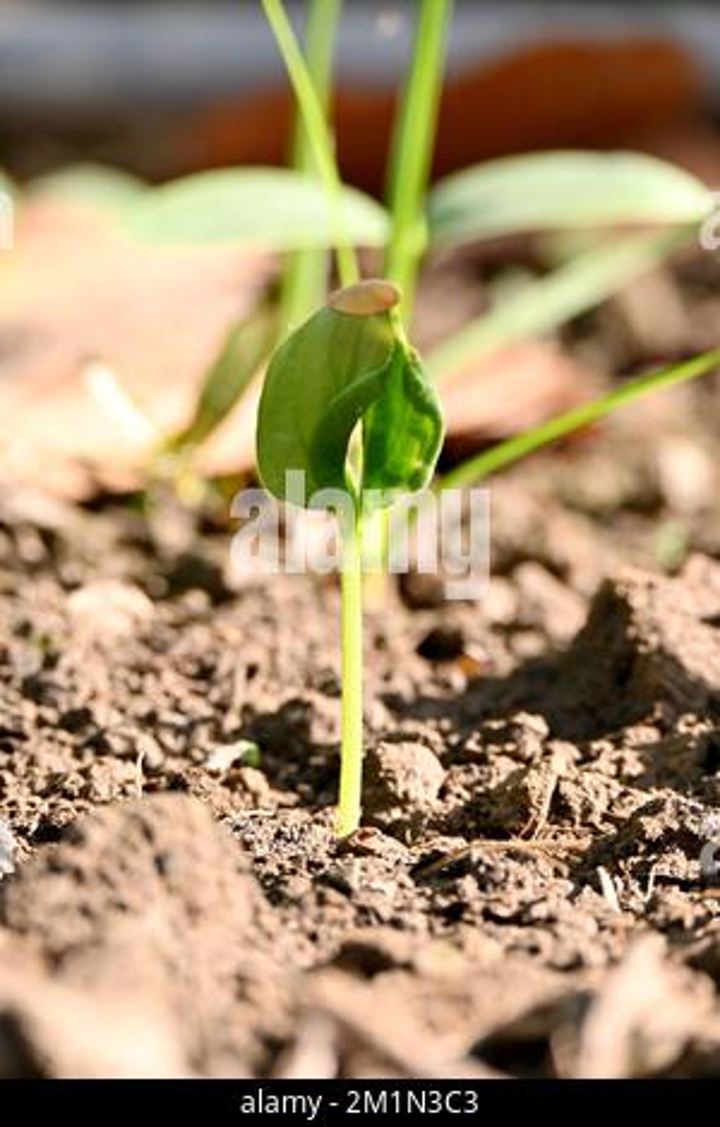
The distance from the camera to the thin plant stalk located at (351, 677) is 37.0 centimetres.
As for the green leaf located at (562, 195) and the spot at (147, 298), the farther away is the spot at (147, 298).
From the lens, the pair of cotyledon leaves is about 35.3 centimetres away.
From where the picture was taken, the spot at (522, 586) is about 47.2 centimetres away.
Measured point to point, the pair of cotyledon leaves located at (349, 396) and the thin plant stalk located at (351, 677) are 3.8 centimetres apart.
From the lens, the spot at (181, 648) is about 43.8 centimetres away.
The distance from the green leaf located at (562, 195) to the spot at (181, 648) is 9.0 centimetres.
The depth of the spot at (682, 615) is 41.9 centimetres.
